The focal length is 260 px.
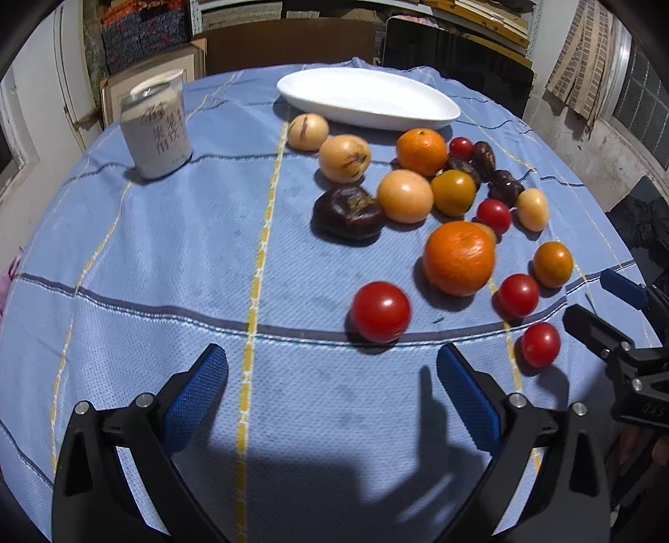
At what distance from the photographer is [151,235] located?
0.160 m

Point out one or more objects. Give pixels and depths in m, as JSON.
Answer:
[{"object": "blue checked tablecloth", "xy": [167, 259], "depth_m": 0.150}, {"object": "white drink can", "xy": [157, 130], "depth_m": 0.161}, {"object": "empty white oval plate", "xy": [368, 98], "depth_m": 0.320}]

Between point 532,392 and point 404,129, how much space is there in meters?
0.268

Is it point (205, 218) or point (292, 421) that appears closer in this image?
point (292, 421)

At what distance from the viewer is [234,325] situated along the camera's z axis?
0.131 metres

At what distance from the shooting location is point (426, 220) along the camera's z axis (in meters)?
0.184

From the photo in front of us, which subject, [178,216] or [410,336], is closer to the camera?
[410,336]

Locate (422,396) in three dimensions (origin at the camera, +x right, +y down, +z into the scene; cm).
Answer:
(4.7, 6.2, 11.5)

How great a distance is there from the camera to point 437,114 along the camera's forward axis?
300mm

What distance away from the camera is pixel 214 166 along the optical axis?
0.687 ft

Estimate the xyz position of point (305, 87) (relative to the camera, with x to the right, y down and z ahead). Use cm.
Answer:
(-3.8, -28.8, 31.7)

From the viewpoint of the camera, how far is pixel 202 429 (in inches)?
3.87

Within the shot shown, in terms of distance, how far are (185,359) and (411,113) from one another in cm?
38.1

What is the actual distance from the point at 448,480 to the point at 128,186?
345 millimetres

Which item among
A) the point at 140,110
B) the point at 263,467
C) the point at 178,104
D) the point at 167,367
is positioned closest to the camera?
the point at 263,467

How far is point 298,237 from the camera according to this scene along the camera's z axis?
167 millimetres

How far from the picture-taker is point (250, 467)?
0.298ft
